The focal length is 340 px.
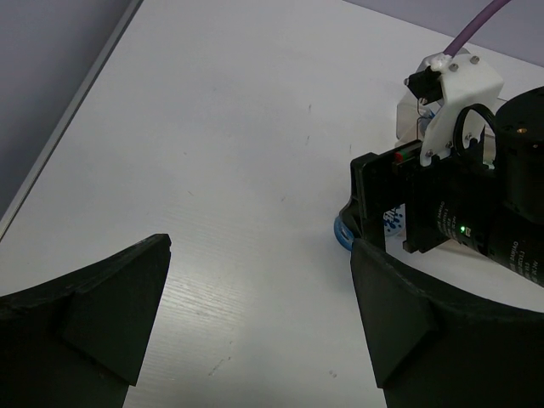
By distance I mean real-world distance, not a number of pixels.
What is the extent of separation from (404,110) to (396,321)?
475mm

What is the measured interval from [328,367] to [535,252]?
25.0 cm

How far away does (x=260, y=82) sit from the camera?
0.503 meters

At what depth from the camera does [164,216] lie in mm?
401

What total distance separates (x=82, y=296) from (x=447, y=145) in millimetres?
255

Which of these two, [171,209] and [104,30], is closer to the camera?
[171,209]

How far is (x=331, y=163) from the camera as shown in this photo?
46.9cm

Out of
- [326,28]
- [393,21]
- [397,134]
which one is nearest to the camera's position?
[397,134]

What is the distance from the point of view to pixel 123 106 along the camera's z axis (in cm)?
44.8

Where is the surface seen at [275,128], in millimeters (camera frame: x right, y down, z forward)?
(5, -111, 475)

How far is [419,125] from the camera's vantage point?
0.455 m

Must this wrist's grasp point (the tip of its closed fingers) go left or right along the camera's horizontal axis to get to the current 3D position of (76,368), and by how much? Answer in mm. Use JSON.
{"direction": "left", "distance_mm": 41}

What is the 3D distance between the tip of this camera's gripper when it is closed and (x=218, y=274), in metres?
0.250

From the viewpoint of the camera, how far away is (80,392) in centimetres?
8.3

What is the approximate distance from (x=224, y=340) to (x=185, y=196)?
175mm

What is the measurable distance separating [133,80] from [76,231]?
22.7 centimetres

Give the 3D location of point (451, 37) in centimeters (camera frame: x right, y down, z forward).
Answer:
(33.9, -31.9, 62.3)

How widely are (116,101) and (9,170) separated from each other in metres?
0.161

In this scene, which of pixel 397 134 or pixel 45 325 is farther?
pixel 397 134

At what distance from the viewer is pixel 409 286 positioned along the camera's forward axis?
0.089 meters

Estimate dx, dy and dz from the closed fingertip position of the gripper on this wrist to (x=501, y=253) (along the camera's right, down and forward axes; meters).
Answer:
(0.152, 0.013, 0.062)

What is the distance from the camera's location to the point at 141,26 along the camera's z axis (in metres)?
0.506

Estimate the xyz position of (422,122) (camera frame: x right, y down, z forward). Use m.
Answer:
(0.204, -0.114, 0.449)

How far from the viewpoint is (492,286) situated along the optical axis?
439mm

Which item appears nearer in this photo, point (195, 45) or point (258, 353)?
point (258, 353)

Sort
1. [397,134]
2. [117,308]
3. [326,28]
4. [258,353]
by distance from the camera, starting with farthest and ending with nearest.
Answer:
[326,28]
[397,134]
[258,353]
[117,308]

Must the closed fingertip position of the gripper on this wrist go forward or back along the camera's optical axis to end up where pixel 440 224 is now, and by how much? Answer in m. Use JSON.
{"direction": "forward", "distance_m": 0.104}
